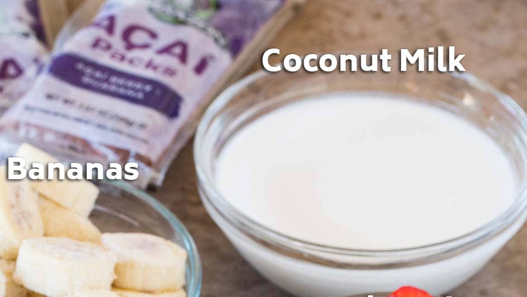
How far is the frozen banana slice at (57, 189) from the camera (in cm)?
79.8
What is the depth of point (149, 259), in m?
0.777
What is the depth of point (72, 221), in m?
0.792
